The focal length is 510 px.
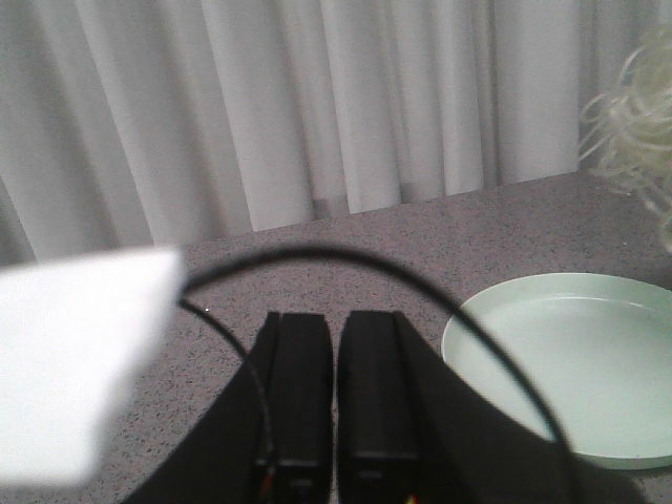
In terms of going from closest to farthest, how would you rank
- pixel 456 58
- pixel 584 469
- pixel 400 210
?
pixel 584 469
pixel 456 58
pixel 400 210

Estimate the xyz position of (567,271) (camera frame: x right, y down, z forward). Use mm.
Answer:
(208, 39, 468)

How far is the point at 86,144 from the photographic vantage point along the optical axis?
68.5cm

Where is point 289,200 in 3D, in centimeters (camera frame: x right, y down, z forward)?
(-6.3, -3.8, 67.9)

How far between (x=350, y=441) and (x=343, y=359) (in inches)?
1.07

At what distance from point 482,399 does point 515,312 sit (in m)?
0.364

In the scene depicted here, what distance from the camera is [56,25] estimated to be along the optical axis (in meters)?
0.619

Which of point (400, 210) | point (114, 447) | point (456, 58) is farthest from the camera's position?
point (400, 210)

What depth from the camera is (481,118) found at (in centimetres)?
66.7

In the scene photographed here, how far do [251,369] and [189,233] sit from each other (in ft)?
2.072

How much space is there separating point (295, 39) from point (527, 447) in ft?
2.000

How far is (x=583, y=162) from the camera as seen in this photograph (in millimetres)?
701

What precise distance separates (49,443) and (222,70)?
21.15 inches

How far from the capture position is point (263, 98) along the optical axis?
2.025 feet

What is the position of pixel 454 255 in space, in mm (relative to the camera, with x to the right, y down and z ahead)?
(121, 28, 532)

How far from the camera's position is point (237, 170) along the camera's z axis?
2.231ft

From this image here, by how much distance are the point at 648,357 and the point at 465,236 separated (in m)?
0.242

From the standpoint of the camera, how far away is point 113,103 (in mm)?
602

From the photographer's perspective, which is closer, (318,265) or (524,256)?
(524,256)

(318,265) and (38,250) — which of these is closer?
(318,265)

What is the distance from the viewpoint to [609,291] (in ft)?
1.342

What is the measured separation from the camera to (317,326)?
110 millimetres

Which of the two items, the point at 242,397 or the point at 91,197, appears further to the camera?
the point at 91,197
